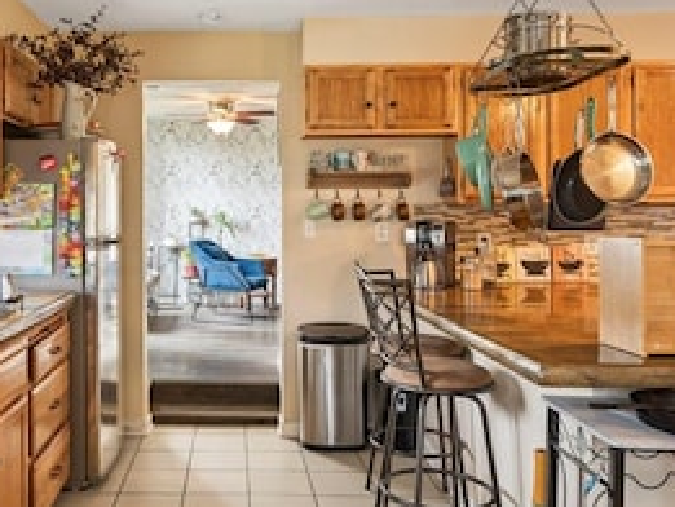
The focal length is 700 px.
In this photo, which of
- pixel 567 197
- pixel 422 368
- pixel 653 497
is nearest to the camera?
pixel 653 497

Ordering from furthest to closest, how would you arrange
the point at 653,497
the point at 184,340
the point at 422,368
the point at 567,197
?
1. the point at 184,340
2. the point at 567,197
3. the point at 422,368
4. the point at 653,497

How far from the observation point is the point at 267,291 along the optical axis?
323 inches

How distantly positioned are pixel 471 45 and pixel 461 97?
337 mm

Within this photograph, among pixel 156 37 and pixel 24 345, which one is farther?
pixel 156 37

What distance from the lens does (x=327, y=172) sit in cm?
417

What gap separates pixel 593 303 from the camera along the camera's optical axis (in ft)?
11.3

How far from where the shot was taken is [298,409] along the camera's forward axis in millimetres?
4262

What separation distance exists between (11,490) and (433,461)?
2.17 metres

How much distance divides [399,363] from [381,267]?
4.86ft

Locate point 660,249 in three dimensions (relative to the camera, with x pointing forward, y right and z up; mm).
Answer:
(1985, 807, 22)

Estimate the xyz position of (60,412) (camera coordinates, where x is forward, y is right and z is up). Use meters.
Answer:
(3.05, -1.25, -0.71)

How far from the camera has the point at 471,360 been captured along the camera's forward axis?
3016 mm

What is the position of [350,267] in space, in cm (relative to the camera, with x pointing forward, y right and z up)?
(427, 4, -7)

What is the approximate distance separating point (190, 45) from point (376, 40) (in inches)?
44.5

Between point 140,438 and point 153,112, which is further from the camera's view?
point 153,112

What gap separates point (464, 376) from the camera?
2.71m

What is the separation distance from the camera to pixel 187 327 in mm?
7396

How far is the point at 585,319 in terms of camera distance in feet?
9.43

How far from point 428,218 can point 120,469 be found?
2.15 meters

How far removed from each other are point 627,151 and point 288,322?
219 centimetres

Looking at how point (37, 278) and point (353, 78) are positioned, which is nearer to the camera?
point (37, 278)

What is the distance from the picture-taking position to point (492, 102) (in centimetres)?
403
